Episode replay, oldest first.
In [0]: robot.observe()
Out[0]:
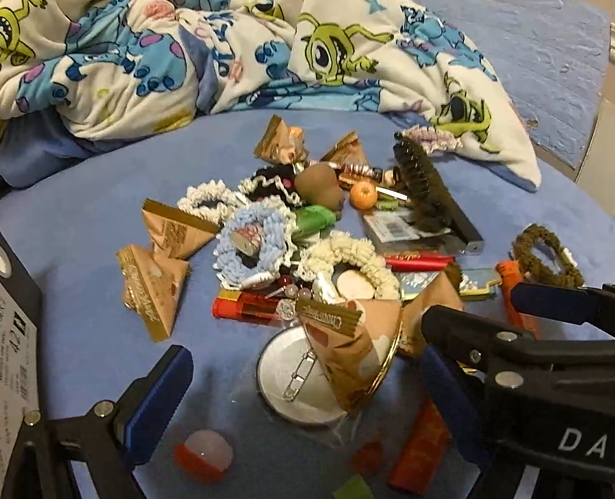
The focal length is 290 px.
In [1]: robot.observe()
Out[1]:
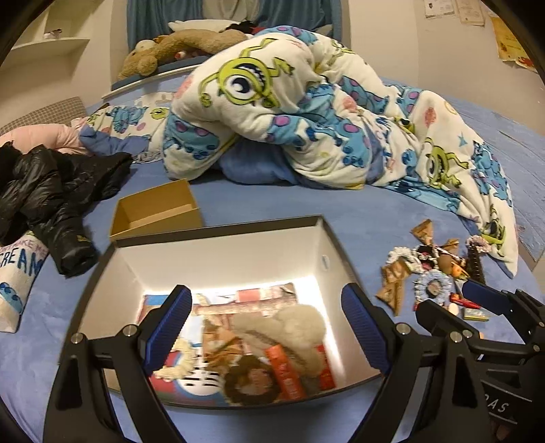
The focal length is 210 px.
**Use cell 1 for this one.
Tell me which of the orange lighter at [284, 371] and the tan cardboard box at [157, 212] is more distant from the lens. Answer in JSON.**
{"value": "tan cardboard box"}

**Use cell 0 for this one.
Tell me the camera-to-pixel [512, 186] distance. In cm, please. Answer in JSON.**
{"value_cm": 27.9}

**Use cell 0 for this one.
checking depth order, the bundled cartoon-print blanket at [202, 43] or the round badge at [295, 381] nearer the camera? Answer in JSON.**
{"value": "round badge"}

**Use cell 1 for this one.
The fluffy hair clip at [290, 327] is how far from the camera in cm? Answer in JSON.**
{"value_cm": 20.0}

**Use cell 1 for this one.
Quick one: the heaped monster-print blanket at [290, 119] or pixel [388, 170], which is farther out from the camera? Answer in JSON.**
{"value": "pixel [388, 170]"}

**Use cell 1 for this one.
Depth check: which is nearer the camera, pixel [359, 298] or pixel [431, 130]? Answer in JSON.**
{"value": "pixel [359, 298]"}

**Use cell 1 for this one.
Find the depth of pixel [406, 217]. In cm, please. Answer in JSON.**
{"value_cm": 44.9}

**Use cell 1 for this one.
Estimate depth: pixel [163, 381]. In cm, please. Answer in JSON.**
{"value_cm": 19.0}

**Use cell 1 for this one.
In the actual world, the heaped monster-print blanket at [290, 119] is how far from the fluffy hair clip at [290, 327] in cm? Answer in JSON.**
{"value_cm": 45.3}

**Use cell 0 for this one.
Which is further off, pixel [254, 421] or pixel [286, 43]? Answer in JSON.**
{"value": "pixel [286, 43]"}

